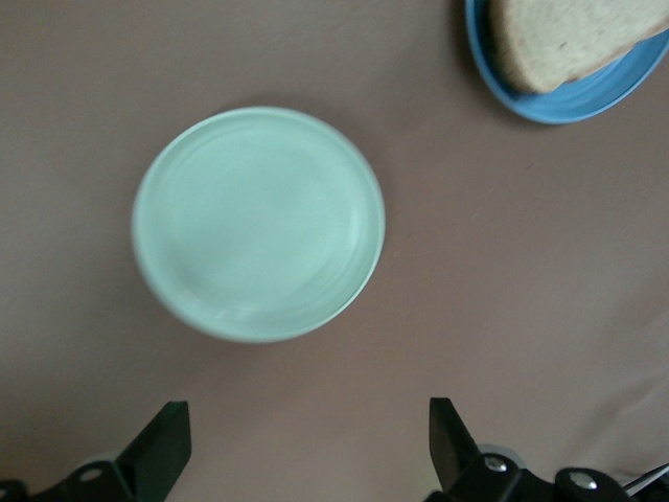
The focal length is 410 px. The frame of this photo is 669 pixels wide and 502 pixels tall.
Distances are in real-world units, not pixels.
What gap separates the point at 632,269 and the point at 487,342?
19.0 centimetres

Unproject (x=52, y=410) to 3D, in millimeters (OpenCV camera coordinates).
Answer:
(-269, 146, 378)

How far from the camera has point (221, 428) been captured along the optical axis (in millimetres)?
428

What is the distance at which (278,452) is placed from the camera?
0.456 metres

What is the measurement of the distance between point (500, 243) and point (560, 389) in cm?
24.4

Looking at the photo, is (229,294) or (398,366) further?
(398,366)

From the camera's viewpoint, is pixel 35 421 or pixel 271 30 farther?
pixel 35 421

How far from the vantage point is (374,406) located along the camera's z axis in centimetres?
46.1

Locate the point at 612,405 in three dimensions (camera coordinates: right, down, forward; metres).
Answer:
(0.376, 0.206, 0.551)

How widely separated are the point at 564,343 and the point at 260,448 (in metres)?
0.379

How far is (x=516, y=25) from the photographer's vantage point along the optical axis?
0.306 m

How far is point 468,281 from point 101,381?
0.372 m

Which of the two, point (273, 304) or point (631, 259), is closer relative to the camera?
point (273, 304)

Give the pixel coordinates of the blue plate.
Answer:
(617, 93)

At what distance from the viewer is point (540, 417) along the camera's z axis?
1.737ft

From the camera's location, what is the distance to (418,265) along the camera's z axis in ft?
1.320

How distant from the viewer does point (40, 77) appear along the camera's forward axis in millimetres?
280

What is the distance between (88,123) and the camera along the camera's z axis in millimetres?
297
